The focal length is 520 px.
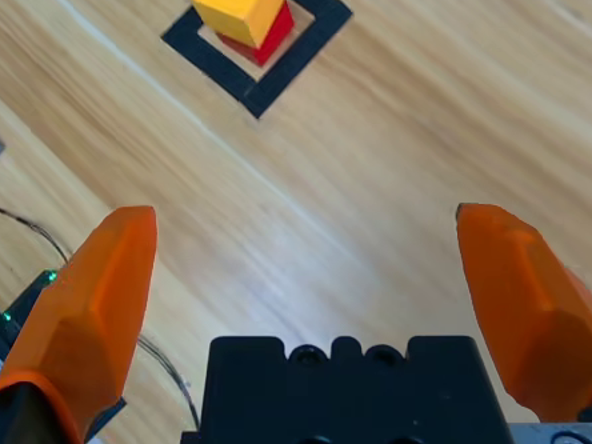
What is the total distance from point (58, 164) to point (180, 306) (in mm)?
143

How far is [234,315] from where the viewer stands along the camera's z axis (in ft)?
1.162

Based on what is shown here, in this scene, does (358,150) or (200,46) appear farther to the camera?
(200,46)

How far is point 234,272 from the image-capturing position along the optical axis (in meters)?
0.357

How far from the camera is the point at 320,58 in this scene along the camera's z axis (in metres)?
0.364

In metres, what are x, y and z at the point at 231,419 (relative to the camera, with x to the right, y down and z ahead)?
(-0.009, 0.027, 0.073)

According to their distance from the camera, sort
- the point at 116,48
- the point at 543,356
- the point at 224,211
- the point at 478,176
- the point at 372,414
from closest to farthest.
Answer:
the point at 372,414 < the point at 543,356 < the point at 478,176 < the point at 224,211 < the point at 116,48

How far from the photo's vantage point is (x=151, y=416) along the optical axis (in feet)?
1.165

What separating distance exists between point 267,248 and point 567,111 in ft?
0.707

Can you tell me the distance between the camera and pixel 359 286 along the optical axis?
344 mm

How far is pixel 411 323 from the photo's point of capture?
1.107 feet

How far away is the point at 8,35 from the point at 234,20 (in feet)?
0.718

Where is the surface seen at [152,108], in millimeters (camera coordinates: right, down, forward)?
(-105, -83, 378)

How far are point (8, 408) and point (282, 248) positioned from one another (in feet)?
0.897

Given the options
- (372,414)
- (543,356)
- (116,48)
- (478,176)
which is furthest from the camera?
(116,48)

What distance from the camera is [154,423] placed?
35.4 centimetres

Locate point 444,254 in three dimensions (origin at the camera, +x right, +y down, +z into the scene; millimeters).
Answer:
(95, 20, 339)

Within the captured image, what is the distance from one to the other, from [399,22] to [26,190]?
0.981 ft

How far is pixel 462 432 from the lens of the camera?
0.071 metres

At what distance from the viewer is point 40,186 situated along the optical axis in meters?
0.384

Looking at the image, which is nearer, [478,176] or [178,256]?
[478,176]
